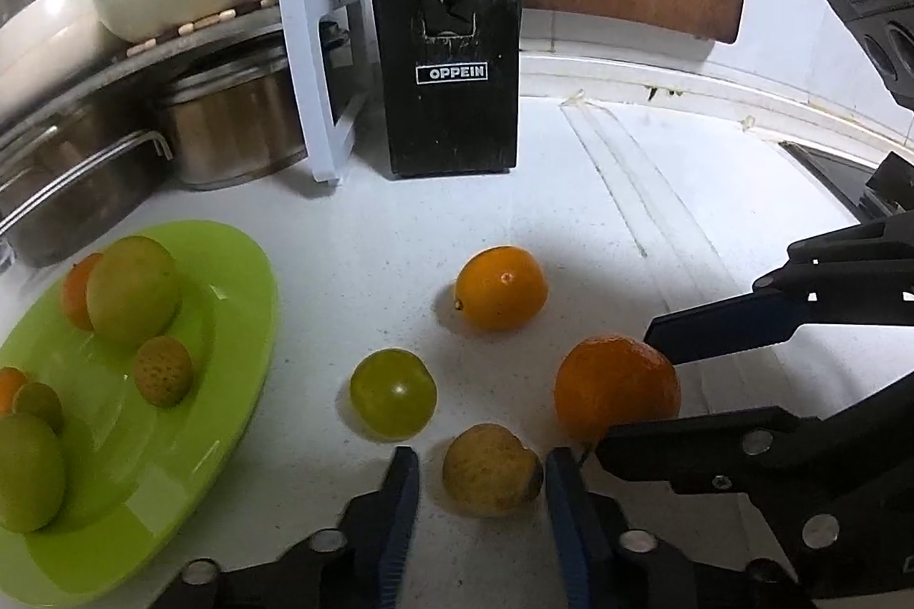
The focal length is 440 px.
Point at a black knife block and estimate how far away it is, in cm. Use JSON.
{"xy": [451, 76], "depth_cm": 22.2}
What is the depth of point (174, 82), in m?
0.206
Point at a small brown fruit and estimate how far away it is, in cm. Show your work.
Pixel: (491, 470)
Endpoints: (486, 424), (495, 517)
Apparent size = √((495 - 486)² + (517 - 424)²) = 93 px
True size ≈ 2.7 cm
Distance = focal length · true size / apparent size = 440 · 2.7 / 93 = 12.8 cm
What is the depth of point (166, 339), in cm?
14.4
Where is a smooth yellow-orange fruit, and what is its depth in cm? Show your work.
Pixel: (502, 288)
Endpoints: (463, 318), (537, 262)
Apparent size = √((537 - 463)² + (318 - 262)²) = 93 px
True size ≈ 3.7 cm
Distance = focal length · true size / apparent size = 440 · 3.7 / 93 = 17.5 cm
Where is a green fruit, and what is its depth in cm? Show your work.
Pixel: (392, 395)
Endpoints: (368, 355), (416, 434)
Apparent size = √((416 - 368)² + (434 - 355)²) = 92 px
True size ≈ 3.0 cm
Distance = focal length · true size / apparent size = 440 · 3.0 / 92 = 14.3 cm
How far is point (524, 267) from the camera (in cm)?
16.8
